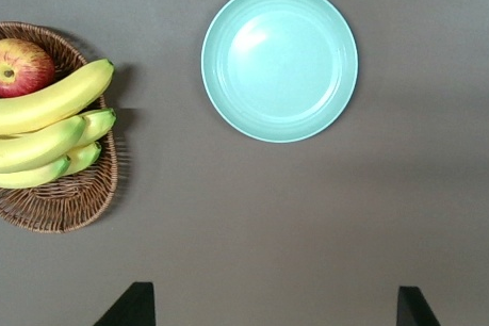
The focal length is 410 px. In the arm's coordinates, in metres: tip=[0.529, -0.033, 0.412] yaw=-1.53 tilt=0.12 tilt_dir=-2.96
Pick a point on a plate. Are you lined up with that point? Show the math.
Plate: at (279, 47)
Where the gripper would land: (289, 138)
Offset right in the image ~ -0.009 m
Offset up in the image ~ 0.118 m
Image right, in the arm's axes = (cos(yaw), sin(yaw)) = (cos(-1.53), sin(-1.53)) = (0.041, -0.999)
Image up, in the arm's axes = (-sin(yaw), cos(yaw)) = (0.999, 0.041)
Move = offset right * image right + offset up * image up = -0.009 * (0.041, -0.999) + 0.118 * (0.999, 0.041) = (0.118, 0.014) m
Target = tip + move = (0.529, -0.033) + (0.118, 0.014) = (0.647, -0.019) m
Length of the move = sqrt(0.118**2 + 0.014**2) = 0.119 m
Lined up (within 0.02 m)? 0.119 >= 0.02, so no
